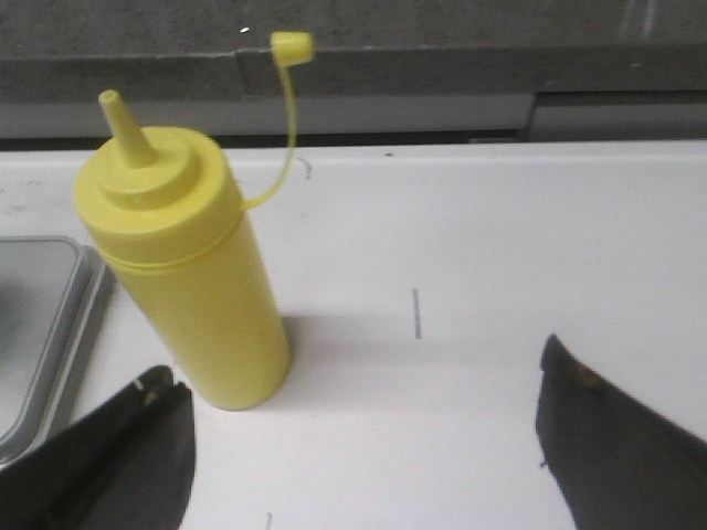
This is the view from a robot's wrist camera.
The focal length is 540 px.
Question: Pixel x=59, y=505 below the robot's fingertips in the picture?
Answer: Yes.

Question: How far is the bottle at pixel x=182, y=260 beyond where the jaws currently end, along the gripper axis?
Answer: The bottle at pixel x=182, y=260: 0.097 m.

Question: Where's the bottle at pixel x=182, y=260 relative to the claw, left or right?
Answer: That's left.

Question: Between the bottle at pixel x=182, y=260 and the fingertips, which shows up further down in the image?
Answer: The fingertips are further down in the image.

